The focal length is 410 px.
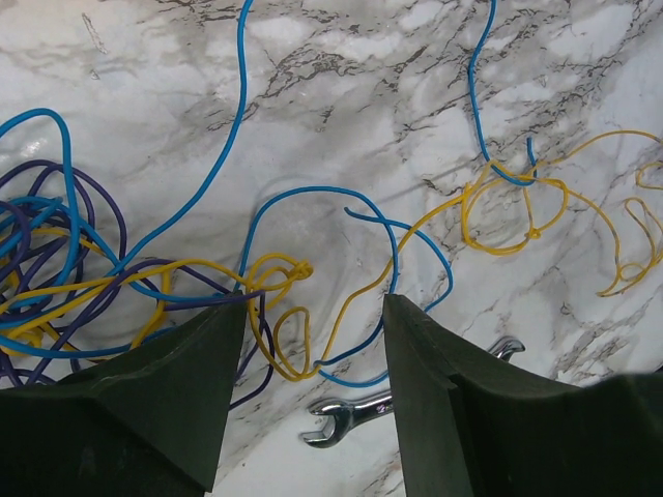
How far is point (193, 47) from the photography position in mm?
139

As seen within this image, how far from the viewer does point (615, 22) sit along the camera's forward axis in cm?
23.5

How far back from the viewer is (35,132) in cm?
12.4

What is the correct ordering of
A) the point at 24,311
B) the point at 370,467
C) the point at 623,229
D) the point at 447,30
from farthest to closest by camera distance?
the point at 623,229 → the point at 370,467 → the point at 447,30 → the point at 24,311

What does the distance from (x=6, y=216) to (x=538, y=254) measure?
25.8cm

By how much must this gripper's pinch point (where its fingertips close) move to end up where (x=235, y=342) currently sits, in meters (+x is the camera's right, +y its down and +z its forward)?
(-0.025, 0.010, -0.019)

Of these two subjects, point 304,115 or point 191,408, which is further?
point 304,115

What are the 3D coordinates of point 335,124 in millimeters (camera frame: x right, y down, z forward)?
(0, -54, 169)

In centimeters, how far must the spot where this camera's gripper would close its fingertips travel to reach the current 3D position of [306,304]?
3.3

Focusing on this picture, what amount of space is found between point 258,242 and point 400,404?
0.271 feet

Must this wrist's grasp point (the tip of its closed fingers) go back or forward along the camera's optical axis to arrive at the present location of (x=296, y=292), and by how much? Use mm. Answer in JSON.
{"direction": "forward", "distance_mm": 29}

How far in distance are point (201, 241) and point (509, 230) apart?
170 millimetres

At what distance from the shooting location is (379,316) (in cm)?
20.2

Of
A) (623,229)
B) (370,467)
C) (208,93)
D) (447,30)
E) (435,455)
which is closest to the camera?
(435,455)

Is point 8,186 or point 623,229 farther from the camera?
point 623,229

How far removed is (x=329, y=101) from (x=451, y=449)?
137mm

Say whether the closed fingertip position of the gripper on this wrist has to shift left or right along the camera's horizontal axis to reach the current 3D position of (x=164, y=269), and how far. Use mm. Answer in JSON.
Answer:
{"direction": "left", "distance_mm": 54}

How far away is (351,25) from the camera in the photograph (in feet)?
0.53

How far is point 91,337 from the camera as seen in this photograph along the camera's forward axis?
0.14 meters

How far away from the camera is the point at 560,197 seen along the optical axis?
0.25 meters

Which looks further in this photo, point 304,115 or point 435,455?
point 304,115

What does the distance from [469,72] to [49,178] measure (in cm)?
18.2

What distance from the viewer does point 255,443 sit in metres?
0.18

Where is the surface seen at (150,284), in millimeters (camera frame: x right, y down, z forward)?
(-67, 11, 148)

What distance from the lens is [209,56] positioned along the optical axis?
0.465ft

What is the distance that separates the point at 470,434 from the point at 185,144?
130 mm

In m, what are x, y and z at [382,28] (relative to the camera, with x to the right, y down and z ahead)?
(0.020, -0.095, 0.169)
